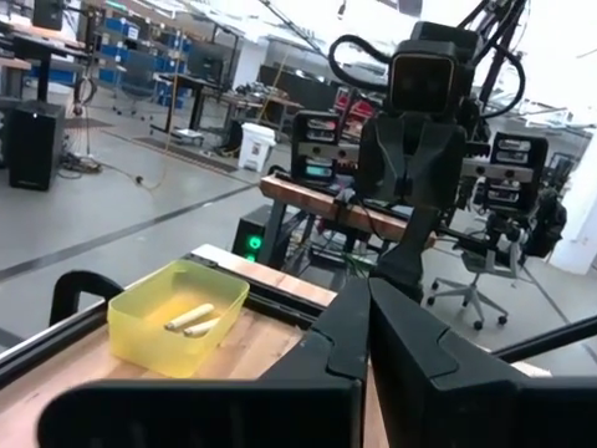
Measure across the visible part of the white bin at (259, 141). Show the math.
Physical size ~ 57.4 cm
Edge pixels: (254, 169), (260, 126)
Size in the image = sqrt((260 - 254)**2 + (169 - 126)**2) = 43 px
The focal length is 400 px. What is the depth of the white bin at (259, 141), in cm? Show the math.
Distance from the camera = focal length * physical size / size in the image = 400 * 57.4 / 43 = 534.0 cm
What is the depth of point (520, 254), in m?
2.958
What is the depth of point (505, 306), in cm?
346.9
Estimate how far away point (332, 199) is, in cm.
176.7
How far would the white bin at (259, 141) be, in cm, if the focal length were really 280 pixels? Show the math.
Distance from the camera = focal length * physical size / size in the image = 280 * 57.4 / 43 = 373.8 cm
